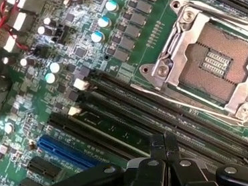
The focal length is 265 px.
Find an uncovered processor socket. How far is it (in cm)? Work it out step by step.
Location: (214, 62)
Edges: (199, 100), (228, 14)
Size in the image = √((228 - 199)² + (100 - 14)²) = 91 px
Physical size ≈ 6.8 cm
Distance from the camera = focal length × physical size / size in the image = 265 × 6.8 / 91 = 19.8 cm
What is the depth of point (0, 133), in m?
0.22
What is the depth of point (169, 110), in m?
0.20
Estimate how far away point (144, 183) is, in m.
0.09
